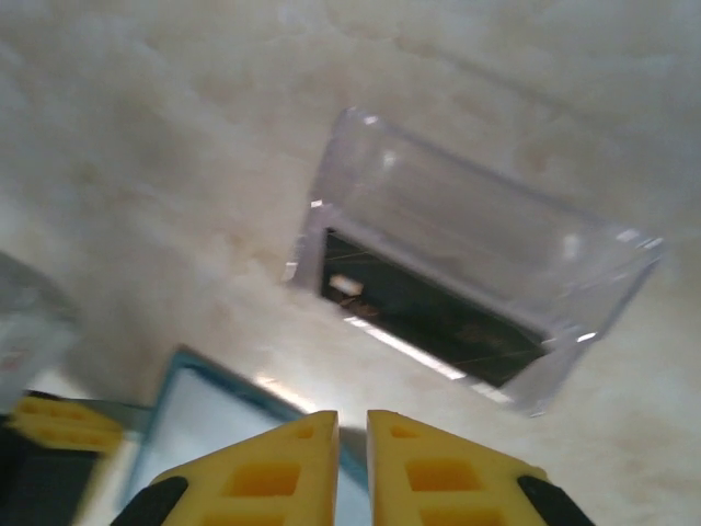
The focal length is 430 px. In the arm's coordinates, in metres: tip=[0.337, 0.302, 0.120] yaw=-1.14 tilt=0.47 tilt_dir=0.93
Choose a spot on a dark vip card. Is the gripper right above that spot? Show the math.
Dark vip card: at (471, 339)
Where the gripper would land: (399, 348)
Offset right in the picture ≈ 0.028 m
Offset up in the picture ≈ 0.007 m
Picture right, in the arm's axes = (cos(yaw), sin(yaw)) = (cos(-1.14), sin(-1.14)) = (0.418, -0.909)
Picture up, in the arm's axes = (-sin(yaw), cos(yaw)) = (0.909, 0.418)
Move = offset right * picture right + offset up * picture up = 0.028 * (0.418, -0.909) + 0.007 * (0.909, 0.418) = (0.018, -0.023) m
Goal = tip + move = (0.337, 0.302) + (0.018, -0.023) = (0.355, 0.279) m
Length of the move = sqrt(0.018^2 + (-0.023)^2) = 0.029 m
Lined up (within 0.02 m)? 0.029 >= 0.02, so no
